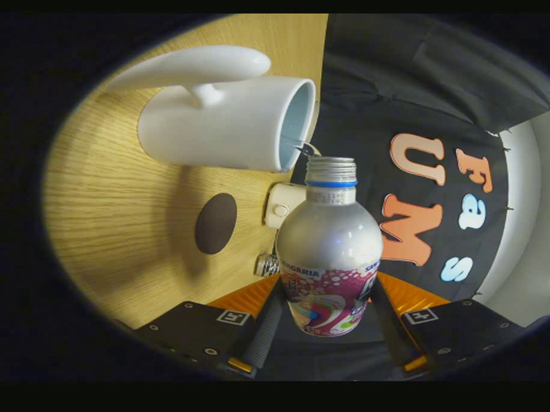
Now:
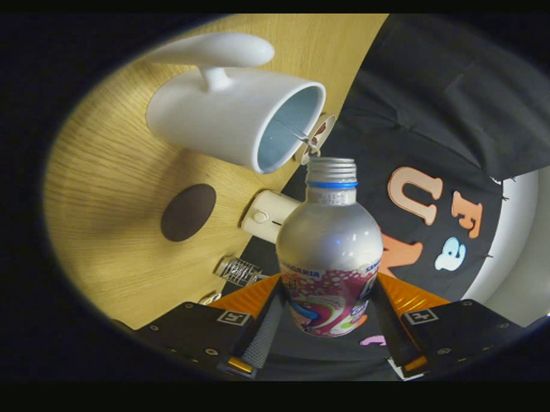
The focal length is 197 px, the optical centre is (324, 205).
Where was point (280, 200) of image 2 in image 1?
[293, 190]
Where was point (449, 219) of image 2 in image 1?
[460, 176]
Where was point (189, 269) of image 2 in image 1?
[229, 278]
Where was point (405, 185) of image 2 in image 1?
[407, 151]
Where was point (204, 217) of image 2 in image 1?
[231, 224]
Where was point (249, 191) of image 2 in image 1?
[263, 188]
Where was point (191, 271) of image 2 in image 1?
[231, 279]
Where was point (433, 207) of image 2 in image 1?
[440, 167]
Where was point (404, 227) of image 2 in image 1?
[418, 191]
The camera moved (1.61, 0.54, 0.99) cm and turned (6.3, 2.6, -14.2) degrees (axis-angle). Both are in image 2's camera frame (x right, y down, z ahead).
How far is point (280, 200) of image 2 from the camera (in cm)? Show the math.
In image 1: (293, 190)
Lens distortion: small
Corrected for the turn = (293, 190) rotated by (-6.3, -2.6, 14.2) degrees = (286, 203)
Parallax in x = 286 − 280 = 6 px, too small to triangulate
Estimated depth ≈ 41.1 cm
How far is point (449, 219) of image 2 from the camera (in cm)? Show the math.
In image 1: (460, 176)
Lens distortion: too large to triangulate
Estimated depth ≈ 70.6 cm
